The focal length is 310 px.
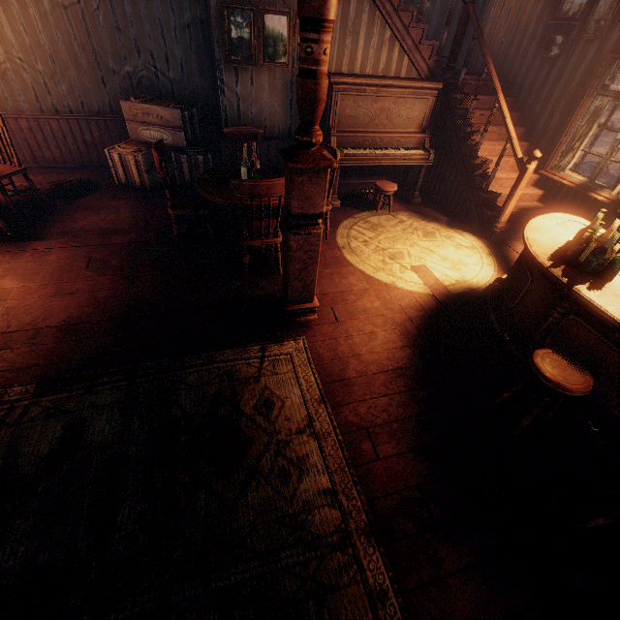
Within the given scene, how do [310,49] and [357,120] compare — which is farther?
[357,120]

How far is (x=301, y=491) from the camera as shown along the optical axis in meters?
2.12

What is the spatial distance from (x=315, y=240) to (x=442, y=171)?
462 cm

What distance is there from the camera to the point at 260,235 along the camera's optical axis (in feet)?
11.7

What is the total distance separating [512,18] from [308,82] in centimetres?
645

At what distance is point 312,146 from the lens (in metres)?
2.32

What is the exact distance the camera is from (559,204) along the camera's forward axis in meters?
5.28

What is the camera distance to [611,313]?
91.5 inches

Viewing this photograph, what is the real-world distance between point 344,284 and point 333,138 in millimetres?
2807

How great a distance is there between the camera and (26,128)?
5531 mm

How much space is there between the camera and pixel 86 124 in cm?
572

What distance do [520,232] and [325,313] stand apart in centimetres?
397

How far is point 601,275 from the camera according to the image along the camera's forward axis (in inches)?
105

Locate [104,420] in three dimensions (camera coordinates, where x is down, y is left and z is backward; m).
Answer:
(0.86, 1.59, -2.39)

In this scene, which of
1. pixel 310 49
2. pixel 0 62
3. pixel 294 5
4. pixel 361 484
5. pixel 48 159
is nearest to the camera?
pixel 310 49

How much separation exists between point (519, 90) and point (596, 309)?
5.50 m

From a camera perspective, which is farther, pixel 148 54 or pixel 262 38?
pixel 148 54

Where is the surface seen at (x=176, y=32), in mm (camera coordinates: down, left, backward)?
(-4718, 2264, -5270)

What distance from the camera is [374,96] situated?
16.6 feet

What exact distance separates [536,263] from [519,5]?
5.73 meters

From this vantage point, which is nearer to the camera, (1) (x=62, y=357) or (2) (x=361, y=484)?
(2) (x=361, y=484)

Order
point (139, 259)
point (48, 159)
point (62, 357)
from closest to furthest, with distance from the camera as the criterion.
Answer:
point (62, 357), point (139, 259), point (48, 159)

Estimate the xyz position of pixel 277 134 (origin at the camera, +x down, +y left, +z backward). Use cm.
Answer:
(-316, 58, -557)
